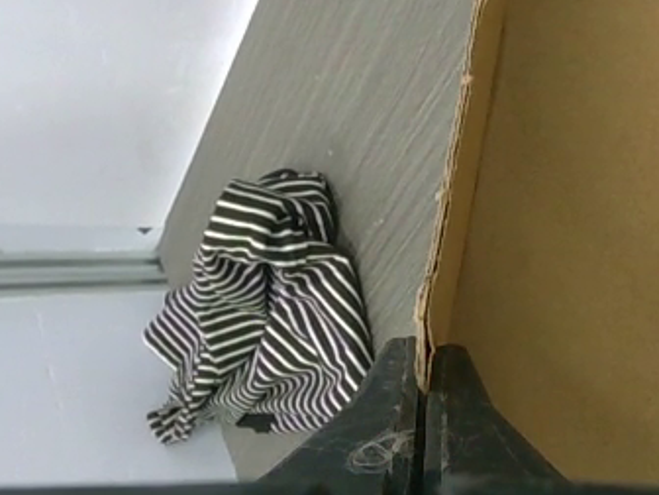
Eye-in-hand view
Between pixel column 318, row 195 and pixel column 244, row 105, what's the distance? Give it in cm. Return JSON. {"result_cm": 15.3}
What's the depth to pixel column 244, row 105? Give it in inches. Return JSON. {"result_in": 24.2}
